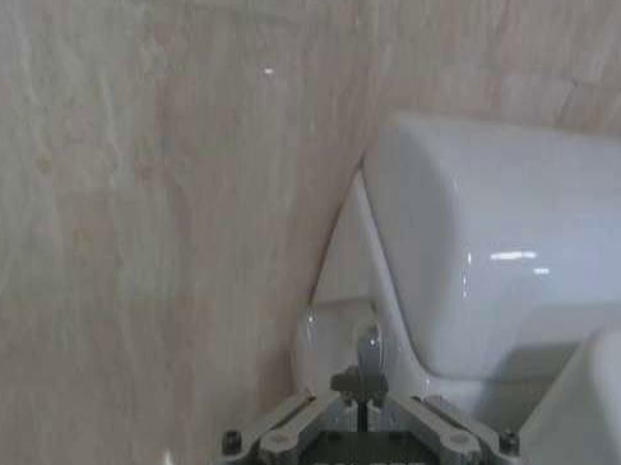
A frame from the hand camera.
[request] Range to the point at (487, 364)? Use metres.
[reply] 0.212 m.
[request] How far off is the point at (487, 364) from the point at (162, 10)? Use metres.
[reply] 0.262 m.
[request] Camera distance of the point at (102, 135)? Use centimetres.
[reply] 31.7 cm.
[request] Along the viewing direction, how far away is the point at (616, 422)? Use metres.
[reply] 0.144 m.
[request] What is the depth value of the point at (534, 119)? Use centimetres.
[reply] 37.8 cm.
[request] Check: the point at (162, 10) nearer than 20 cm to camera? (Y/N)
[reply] N.
